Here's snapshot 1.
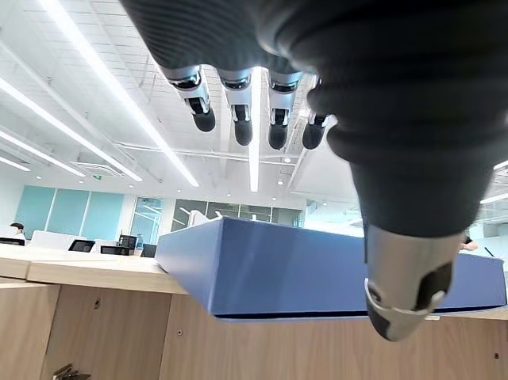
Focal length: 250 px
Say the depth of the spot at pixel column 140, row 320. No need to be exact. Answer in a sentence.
The distance between the camera and the spot at pixel column 140, row 320 comes out to 38 cm.
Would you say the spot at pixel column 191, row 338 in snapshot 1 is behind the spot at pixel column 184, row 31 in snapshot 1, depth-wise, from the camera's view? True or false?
true
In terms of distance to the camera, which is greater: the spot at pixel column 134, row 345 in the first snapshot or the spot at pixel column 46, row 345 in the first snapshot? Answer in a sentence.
Depth comparison of the spot at pixel column 134, row 345 in the first snapshot and the spot at pixel column 46, row 345 in the first snapshot: the farther is the spot at pixel column 134, row 345 in the first snapshot.
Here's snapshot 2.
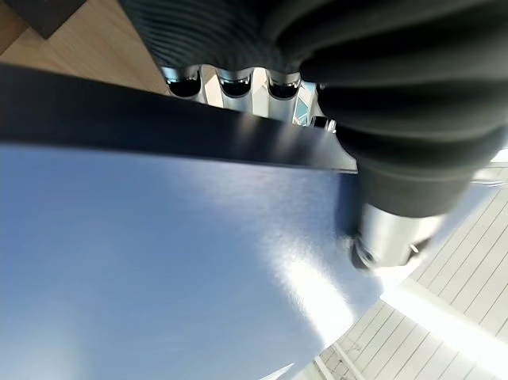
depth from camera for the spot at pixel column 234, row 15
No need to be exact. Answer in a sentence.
The spot at pixel column 234, row 15 sits 6 cm from the camera.
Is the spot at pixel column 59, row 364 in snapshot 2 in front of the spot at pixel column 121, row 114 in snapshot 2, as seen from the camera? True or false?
false
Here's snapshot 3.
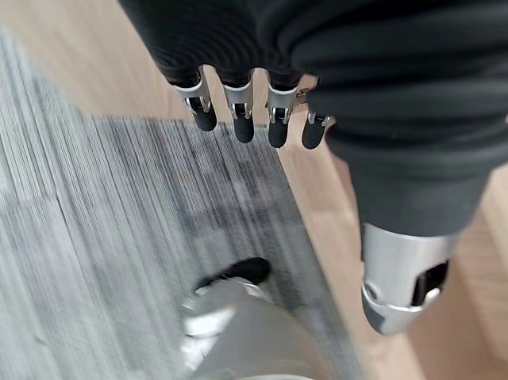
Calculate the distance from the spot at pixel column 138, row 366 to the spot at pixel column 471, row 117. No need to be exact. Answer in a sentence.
The segment joining the spot at pixel column 138, row 366 and the spot at pixel column 471, row 117 has a length of 64 cm.
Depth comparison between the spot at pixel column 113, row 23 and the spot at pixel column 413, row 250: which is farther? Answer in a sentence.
Checking the spot at pixel column 113, row 23 against the spot at pixel column 413, row 250, the farther from the camera turns out to be the spot at pixel column 113, row 23.
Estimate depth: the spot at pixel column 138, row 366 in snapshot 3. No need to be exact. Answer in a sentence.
The distance between the camera and the spot at pixel column 138, row 366 in snapshot 3 comes out to 50 cm.
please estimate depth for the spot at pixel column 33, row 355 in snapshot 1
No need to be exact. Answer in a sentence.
The z-distance from the camera to the spot at pixel column 33, row 355 in snapshot 1 is 20 cm.
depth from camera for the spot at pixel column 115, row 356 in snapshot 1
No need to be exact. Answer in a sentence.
From where the picture was taken, the spot at pixel column 115, row 356 in snapshot 1 is about 32 cm away.
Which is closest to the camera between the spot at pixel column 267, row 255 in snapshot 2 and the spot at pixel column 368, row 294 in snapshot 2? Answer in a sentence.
Out of the spot at pixel column 267, row 255 in snapshot 2 and the spot at pixel column 368, row 294 in snapshot 2, closest to the camera is the spot at pixel column 267, row 255 in snapshot 2.
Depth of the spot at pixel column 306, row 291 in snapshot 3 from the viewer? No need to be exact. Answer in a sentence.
The distance from the camera to the spot at pixel column 306, row 291 in snapshot 3 is 65 cm.
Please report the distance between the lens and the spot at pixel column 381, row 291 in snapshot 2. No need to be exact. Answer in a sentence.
The spot at pixel column 381, row 291 in snapshot 2 sits 18 cm from the camera.
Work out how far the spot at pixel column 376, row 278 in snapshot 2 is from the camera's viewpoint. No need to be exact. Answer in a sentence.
From where the picture was taken, the spot at pixel column 376, row 278 in snapshot 2 is about 16 cm away.
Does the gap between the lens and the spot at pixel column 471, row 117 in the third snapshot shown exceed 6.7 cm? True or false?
false
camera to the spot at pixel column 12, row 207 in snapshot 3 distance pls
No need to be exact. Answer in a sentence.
The depth of the spot at pixel column 12, row 207 in snapshot 3 is 45 cm.
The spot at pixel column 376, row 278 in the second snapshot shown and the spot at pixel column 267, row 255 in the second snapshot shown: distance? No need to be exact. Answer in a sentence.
The direct distance between the spot at pixel column 376, row 278 in the second snapshot shown and the spot at pixel column 267, row 255 in the second snapshot shown works out to 10 cm.
